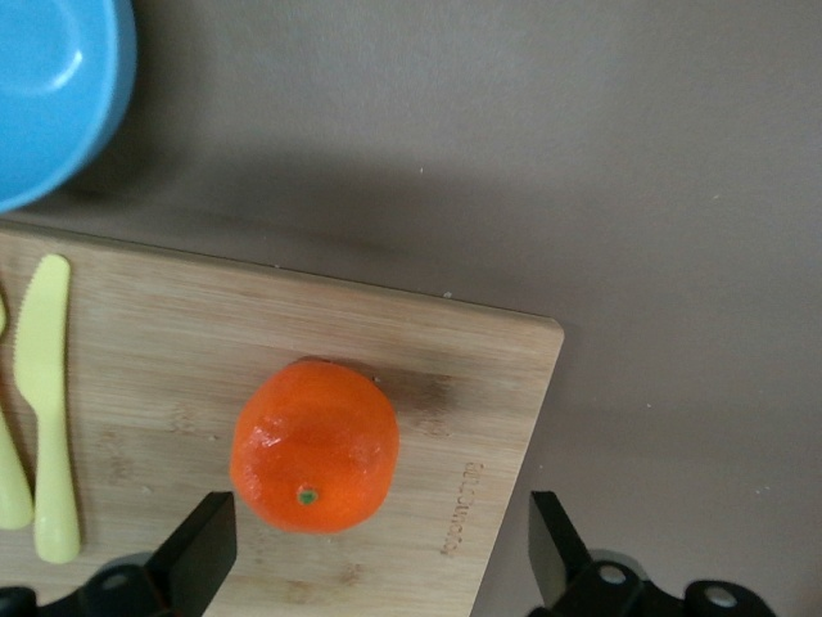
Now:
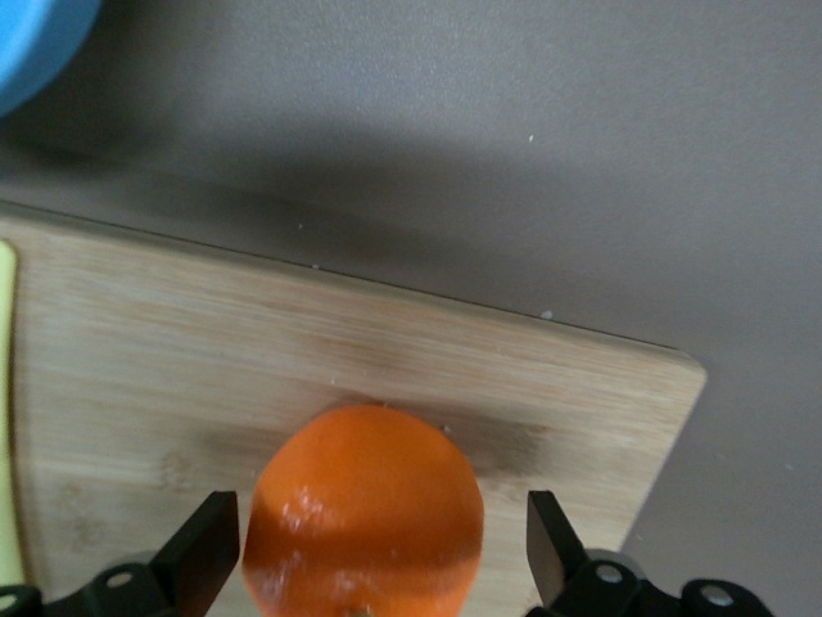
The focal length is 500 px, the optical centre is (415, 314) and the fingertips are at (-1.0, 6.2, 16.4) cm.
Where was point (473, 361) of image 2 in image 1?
[391, 329]
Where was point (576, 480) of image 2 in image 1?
[477, 416]
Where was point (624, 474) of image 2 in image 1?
[514, 411]
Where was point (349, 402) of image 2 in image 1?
[305, 362]
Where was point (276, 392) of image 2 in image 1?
[252, 356]
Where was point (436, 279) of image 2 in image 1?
[362, 272]
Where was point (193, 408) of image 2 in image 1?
[193, 370]
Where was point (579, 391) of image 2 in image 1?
[471, 348]
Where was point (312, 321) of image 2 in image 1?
[275, 304]
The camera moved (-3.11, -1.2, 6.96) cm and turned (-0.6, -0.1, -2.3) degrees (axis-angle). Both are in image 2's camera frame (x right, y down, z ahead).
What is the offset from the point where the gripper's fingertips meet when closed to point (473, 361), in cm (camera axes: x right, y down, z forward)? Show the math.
Same point in image 1: (391, 329)
Lens distortion: small
With the camera's turn undone = (391, 329) rotated by (0.6, 0.1, 2.3) degrees = (391, 323)
Parallax in x = 391 − 473 = -82 px
Pixels from centre = 391 − 415 = -24 px
Depth = (focal length × move right − pixels from centre × move ahead) / parallax = (500 × (-3.11) − (-24) × 6.96) / (-82) = (-1555 − (-167.04)) / (-82) = -1387.96 / (-82) = 16.9 cm
Right of the camera = (x − centre x) × depth / focal length = (473 − 415) × 16.9 / 500 = 2.0 cm
Down from the camera = (y − centre y) × depth / focal length = (361 − 314) × 16.9 / 500 = 1.6 cm
Offset = (right, down, depth) − fingertips = (2.0, 1.6, 16.9) − (-1.0, 6.2, 16.4) = (3.0, -4.6, 0.5) cm
If I closed now, would that point be between the fingertips? no
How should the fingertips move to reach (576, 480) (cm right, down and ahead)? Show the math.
Same point in image 1: (477, 416)
Lens distortion: small
With the camera's turn undone = (477, 416) rotated by (0.6, 0.1, 2.3) degrees = (474, 413)
Parallax in x = 474 − 576 = -102 px
Pixels from centre = 474 − 415 = 59 px
Depth = (focal length × move right − pixels from centre × move ahead) / parallax = (500 × (-3.11) − 59 × 6.96) / (-102) = (-1555 − 410.64) / (-102) = -1965.64 / (-102) = 19.3 cm
Right of the camera = (x − centre x) × depth / focal length = (576 − 415) × 19.3 / 500 = 6.2 cm
Down from the camera = (y − centre y) × depth / focal length = (480 − 314) × 19.3 / 500 = 6.4 cm
Offset = (right, down, depth) − fingertips = (6.2, 6.4, 19.3) − (-1.0, 6.2, 16.4) = (7.2, 0.2, 2.9) cm
If I closed now, would that point be between the fingertips? no
